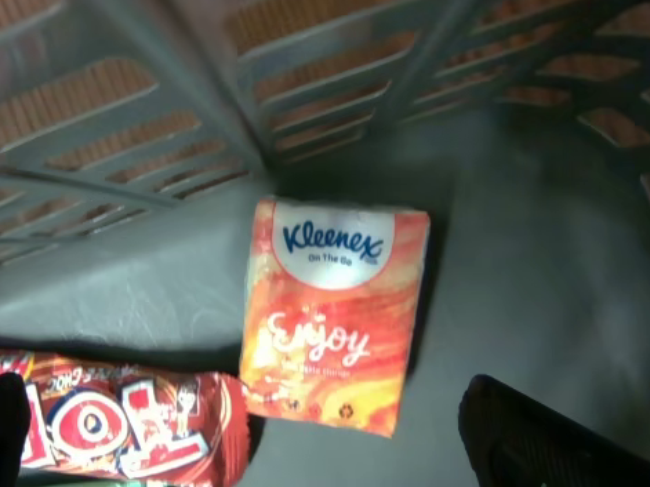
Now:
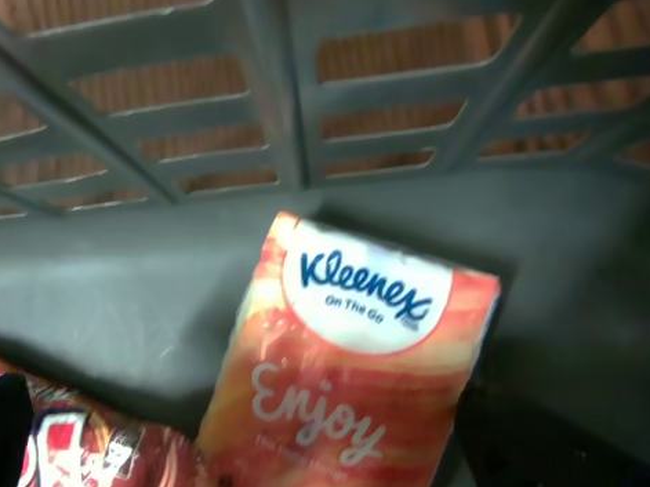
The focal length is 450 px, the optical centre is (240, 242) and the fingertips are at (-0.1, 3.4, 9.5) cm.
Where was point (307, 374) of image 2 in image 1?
[307, 313]
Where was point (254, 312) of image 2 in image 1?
[259, 279]
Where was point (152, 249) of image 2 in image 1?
[163, 244]
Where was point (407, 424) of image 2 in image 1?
[383, 328]
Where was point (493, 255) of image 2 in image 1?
[431, 191]
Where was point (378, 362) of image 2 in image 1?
[354, 292]
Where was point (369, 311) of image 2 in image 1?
[340, 258]
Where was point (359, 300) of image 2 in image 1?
[332, 252]
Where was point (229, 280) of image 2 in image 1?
[231, 253]
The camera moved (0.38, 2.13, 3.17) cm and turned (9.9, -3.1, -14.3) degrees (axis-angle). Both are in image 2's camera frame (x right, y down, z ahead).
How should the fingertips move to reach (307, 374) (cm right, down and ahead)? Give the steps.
Match in image 1: (307, 313)
Lens distortion: small
Without the rotation = (307, 313) rotated by (-9.9, 3.1, 14.3) degrees = (305, 415)
Disparity in y = 415 - 374 = 41 px
Pixels from centre = 415 - 242 = 173 px
Depth = (focal length × move down - pixels from centre × move ahead) / disparity = (450 × 2.13 - 173 × 3.17) / 41 = (958.5 - 548.41) / 41 = 410.09 / 41 = 10.0 cm
Right of the camera = (x - centre x) × depth / focal length = (307 - 240) × 10.0 / 450 = 1.5 cm
Down from the camera = (y - centre y) × depth / focal length = (374 - 242) × 10.0 / 450 = 2.9 cm
Offset = (right, down, depth) - fingertips = (1.5, 2.9, 10.0) - (-0.1, 3.4, 9.5) = (1.6, -0.5, 0.5) cm
If I closed now, would that point be between the fingertips? maybe
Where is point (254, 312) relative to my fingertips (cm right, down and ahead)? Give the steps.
Match in image 1: (259, 279)
Lens distortion: small
Without the rotation = (259, 279) rotated by (-9.9, 3.1, 14.3) degrees = (264, 365)
Disparity in y = 365 - 312 = 53 px
Pixels from centre = 365 - 242 = 123 px
Depth = (focal length × move down - pixels from centre × move ahead) / disparity = (450 × 2.13 - 123 × 3.17) / 53 = (958.5 - 389.91) / 53 = 568.59 / 53 = 10.7 cm
Right of the camera = (x - centre x) × depth / focal length = (254 - 240) × 10.7 / 450 = 0.3 cm
Down from the camera = (y - centre y) × depth / focal length = (312 - 242) × 10.7 / 450 = 1.7 cm
Offset = (right, down, depth) - fingertips = (0.3, 1.7, 10.7) - (-0.1, 3.4, 9.5) = (0.4, -1.7, 1.2) cm
If I closed now, would that point be between the fingertips? no
